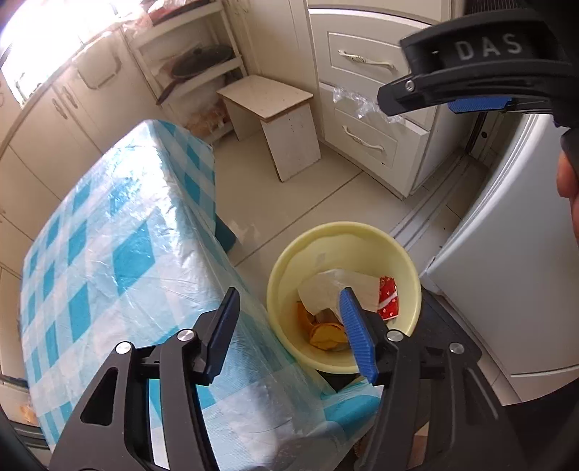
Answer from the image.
From the lens, the small white stool at (275, 120) is about 21.7 inches away.
Of the pale yellow bin at (405, 261) and pixel (296, 408), the more remote from the camera is the pale yellow bin at (405, 261).
Along the camera's viewing axis, the blue-and-white checked cloth at (109, 254) is 6.8 inches out.
The estimated depth of the red wrapper at (387, 297) from the camera is 13.6 inches.
Pixel (241, 338) has a depth from the camera of 4.6 inches.
In camera coordinates, pixel (422, 198) has a depth of 23.6 inches.
Of pixel (432, 109) and pixel (124, 116), the more distant from the viewpoint is pixel (124, 116).
Seen from the camera, pixel (336, 215) lies at a depth of 24.7 inches.
